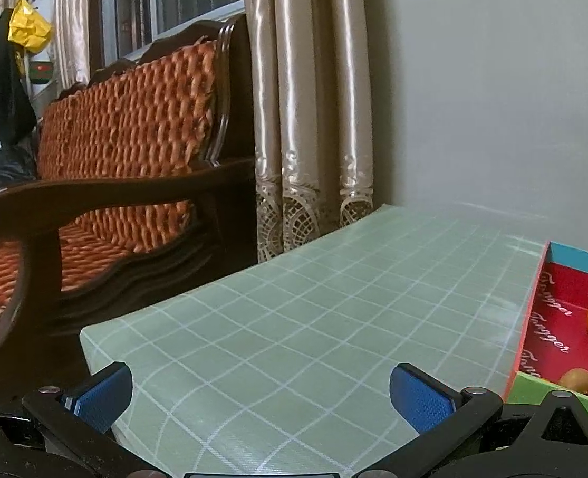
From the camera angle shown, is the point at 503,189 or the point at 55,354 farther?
the point at 503,189

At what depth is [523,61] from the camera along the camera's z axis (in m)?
0.501

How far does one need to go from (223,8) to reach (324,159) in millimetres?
674

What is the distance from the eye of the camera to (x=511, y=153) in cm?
56.0

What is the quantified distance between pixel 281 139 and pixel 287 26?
19.9cm

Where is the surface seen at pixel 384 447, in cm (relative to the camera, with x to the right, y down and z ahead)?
(5.1, 11.1, 18.9)

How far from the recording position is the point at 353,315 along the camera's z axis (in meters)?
0.328

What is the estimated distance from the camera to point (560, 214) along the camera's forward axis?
0.522 meters

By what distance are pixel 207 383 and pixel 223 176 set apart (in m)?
0.529

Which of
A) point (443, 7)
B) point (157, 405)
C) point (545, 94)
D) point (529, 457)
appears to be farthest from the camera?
point (443, 7)

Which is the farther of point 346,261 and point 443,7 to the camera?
point 443,7

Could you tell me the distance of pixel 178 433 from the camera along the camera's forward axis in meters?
0.205

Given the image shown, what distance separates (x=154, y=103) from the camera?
90.9 cm

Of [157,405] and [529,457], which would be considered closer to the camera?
[529,457]

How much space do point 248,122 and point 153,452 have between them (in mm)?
667

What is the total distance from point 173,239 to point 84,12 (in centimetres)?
143.9

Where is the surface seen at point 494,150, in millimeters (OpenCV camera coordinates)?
(332, -149, 579)

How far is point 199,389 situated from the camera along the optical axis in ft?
0.774

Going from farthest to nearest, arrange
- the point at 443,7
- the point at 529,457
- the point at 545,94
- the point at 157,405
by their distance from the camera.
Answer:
the point at 443,7 → the point at 545,94 → the point at 157,405 → the point at 529,457

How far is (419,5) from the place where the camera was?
58.7 centimetres

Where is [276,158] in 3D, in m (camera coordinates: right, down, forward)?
(-0.030, -0.140, 0.675)

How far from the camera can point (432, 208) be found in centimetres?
68.7

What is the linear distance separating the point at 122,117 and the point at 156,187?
1.922ft
